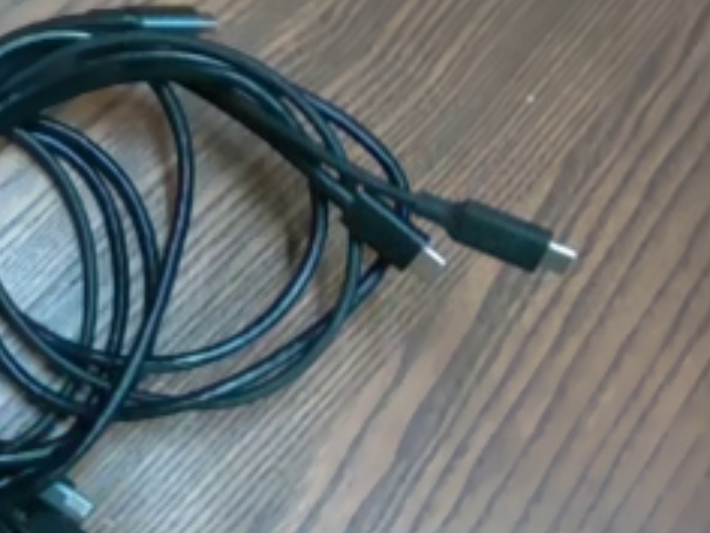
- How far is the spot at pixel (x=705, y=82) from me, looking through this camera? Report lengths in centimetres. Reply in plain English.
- The camera sees the spot at pixel (x=705, y=82) at a depth of 37.3 cm.
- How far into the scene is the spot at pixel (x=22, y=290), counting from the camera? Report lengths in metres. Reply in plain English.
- Measured from the camera, the spot at pixel (x=22, y=290) is 0.277 m away.
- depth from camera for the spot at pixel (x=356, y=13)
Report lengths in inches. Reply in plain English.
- From the viewpoint of this photo, the spot at pixel (x=356, y=13) is 13.2 in away.
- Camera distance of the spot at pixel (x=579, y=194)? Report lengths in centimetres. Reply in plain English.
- In this image, the depth of the spot at pixel (x=579, y=194) is roughly 34.7 cm.
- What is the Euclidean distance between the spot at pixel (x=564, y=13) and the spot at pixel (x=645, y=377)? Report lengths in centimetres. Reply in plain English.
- The segment joining the spot at pixel (x=564, y=13) and the spot at pixel (x=645, y=377) has a length of 12.5 cm.
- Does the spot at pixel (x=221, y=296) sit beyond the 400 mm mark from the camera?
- No.
